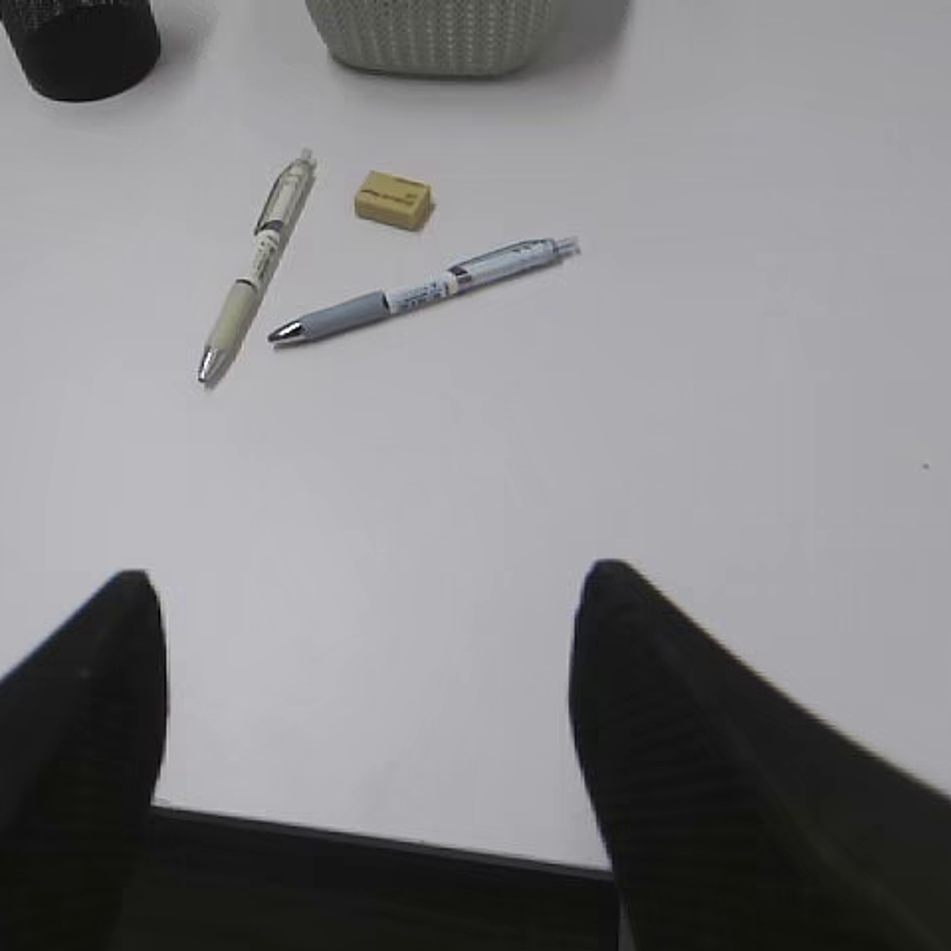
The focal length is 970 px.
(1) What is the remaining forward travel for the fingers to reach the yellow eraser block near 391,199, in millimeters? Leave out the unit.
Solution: 356
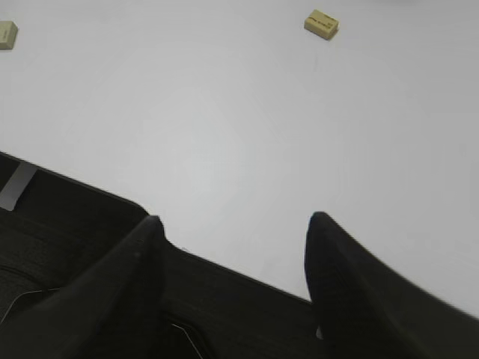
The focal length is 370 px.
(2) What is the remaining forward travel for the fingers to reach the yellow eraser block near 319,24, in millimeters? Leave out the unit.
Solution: 321
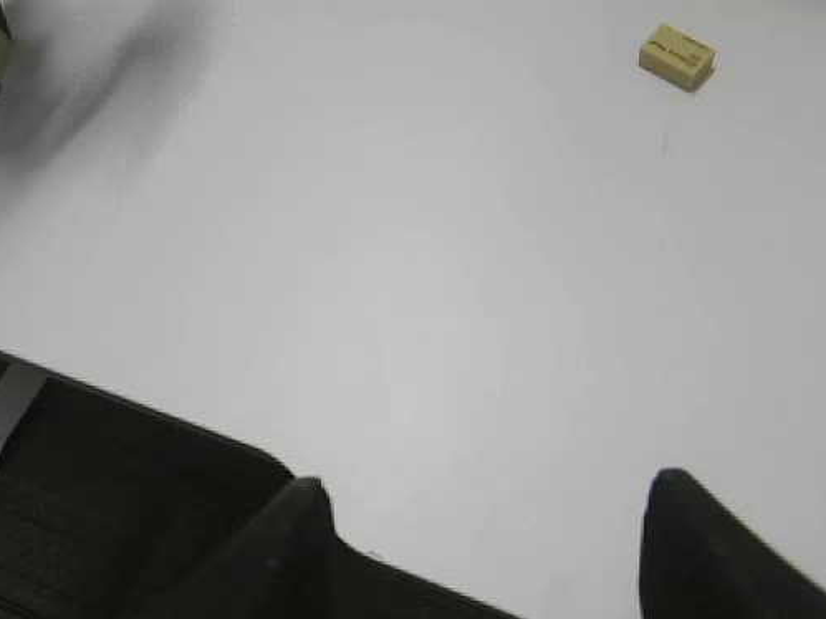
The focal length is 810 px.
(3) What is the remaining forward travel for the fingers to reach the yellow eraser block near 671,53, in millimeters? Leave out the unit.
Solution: 323
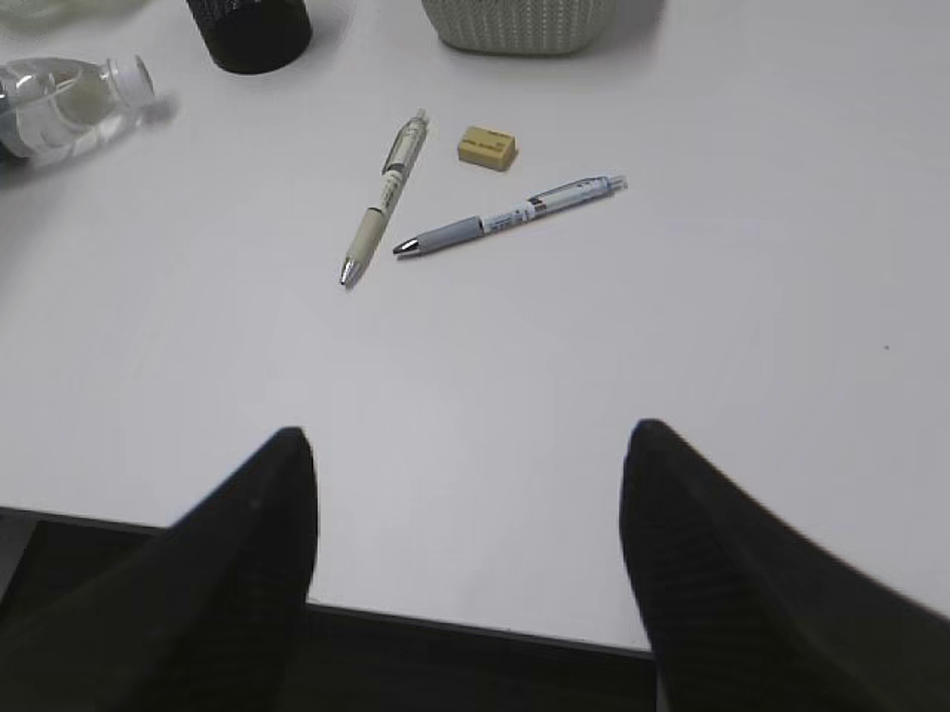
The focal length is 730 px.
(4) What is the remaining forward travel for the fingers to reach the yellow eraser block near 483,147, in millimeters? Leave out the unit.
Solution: 355
